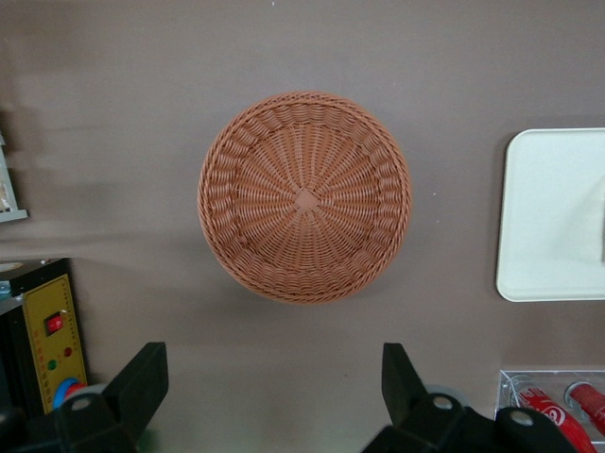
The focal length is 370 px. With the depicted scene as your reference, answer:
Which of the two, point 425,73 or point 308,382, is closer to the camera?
point 425,73

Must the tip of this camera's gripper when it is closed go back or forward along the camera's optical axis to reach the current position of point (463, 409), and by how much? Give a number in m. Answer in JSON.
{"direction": "back", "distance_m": 0.061}

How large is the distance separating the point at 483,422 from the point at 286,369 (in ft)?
1.78

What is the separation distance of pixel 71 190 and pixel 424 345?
2.003ft

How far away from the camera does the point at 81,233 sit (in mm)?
568

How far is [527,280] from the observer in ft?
1.90

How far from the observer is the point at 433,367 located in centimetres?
60.9

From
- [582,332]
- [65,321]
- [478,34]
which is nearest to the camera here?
[478,34]

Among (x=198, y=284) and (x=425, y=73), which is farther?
(x=198, y=284)

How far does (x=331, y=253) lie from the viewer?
1.837 ft

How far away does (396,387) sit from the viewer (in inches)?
4.89

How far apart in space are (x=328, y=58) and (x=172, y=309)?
0.45m

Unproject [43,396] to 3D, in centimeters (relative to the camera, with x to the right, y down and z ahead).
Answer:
(-36.4, 23.0, 50.7)

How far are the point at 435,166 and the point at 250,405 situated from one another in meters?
0.49

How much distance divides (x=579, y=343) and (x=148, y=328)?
70.8 cm

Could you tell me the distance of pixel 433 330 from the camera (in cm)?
59.7

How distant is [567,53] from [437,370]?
518 mm

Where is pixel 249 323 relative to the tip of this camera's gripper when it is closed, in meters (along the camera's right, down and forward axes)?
(-0.079, 0.097, 0.432)

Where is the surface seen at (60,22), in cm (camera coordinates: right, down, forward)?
(-34.3, -29.5, 51.3)

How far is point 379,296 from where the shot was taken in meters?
0.59

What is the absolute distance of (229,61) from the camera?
522 millimetres

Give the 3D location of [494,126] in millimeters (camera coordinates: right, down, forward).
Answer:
(280, -155, 538)

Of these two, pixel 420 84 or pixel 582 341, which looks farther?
pixel 582 341

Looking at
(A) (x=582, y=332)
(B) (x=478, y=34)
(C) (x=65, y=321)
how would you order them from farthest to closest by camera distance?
(A) (x=582, y=332) → (C) (x=65, y=321) → (B) (x=478, y=34)

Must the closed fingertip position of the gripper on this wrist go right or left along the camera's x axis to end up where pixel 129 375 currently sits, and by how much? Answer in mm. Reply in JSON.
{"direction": "left", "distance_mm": 46}

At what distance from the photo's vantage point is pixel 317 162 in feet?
1.76

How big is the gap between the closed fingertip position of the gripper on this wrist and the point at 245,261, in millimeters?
386
